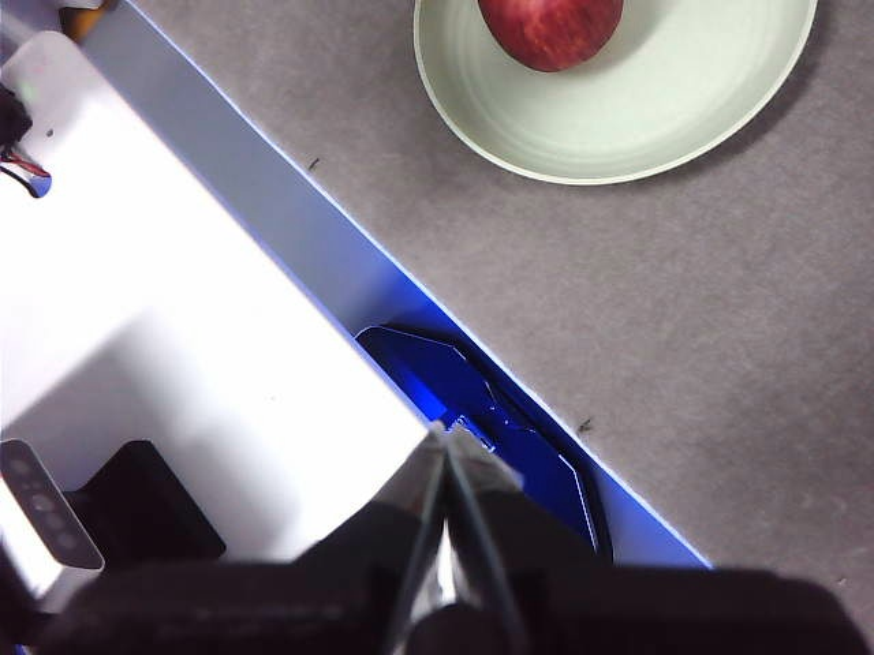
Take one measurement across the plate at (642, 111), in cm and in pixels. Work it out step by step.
Real size ~ 17.5 cm
Edges: (426, 92), (776, 92)
Apparent size = 776 - 426 = 350 px
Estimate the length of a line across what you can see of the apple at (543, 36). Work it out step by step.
Real size ~ 5.9 cm
Edges: (493, 36), (611, 36)
Apparent size = 611 - 493 = 118 px
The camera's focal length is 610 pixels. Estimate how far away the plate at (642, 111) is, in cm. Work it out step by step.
Distance = focal length * real size / apparent size = 610 * 17.5 / 350 = 30.5 cm
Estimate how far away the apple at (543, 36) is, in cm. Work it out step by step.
Distance = focal length * real size / apparent size = 610 * 5.9 / 118 = 30.5 cm
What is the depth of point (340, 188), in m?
0.365
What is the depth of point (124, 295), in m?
0.392
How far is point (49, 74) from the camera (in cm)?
44.2
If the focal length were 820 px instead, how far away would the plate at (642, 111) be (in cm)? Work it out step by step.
Distance = focal length * real size / apparent size = 820 * 17.5 / 350 = 41.0 cm
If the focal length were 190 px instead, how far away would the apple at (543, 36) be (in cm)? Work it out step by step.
Distance = focal length * real size / apparent size = 190 * 5.9 / 118 = 9.5 cm
